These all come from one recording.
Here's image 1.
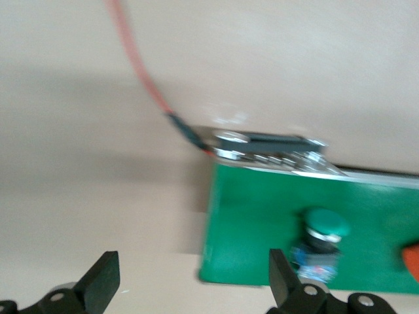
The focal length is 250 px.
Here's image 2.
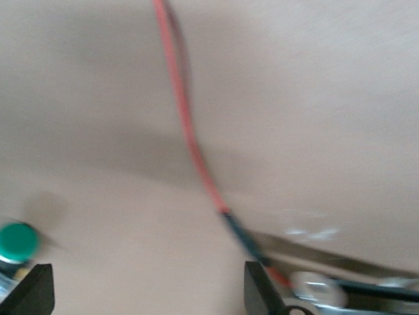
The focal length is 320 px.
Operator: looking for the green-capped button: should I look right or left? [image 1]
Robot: right
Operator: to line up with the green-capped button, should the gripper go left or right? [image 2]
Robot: left
